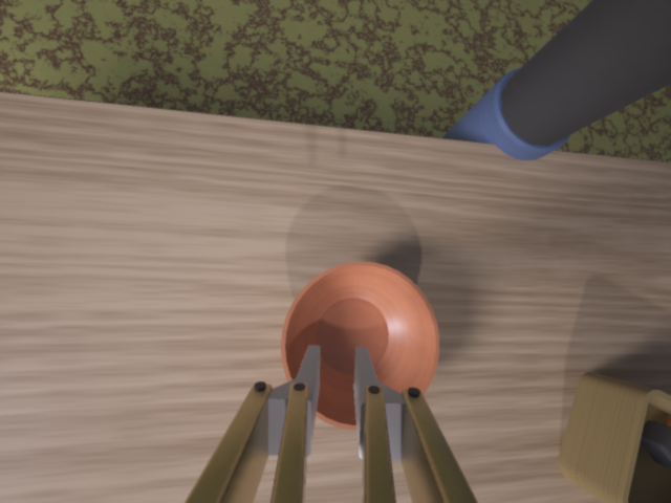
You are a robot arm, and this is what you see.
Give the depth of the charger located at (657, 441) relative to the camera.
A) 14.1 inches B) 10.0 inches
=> B
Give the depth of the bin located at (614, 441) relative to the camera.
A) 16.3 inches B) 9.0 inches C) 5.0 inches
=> B
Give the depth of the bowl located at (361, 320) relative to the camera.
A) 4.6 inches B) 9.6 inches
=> B
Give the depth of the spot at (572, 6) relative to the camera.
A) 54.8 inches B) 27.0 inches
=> A
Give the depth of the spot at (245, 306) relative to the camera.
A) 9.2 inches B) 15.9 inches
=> A
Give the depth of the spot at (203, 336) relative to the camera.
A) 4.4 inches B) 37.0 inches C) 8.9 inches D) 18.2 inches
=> C
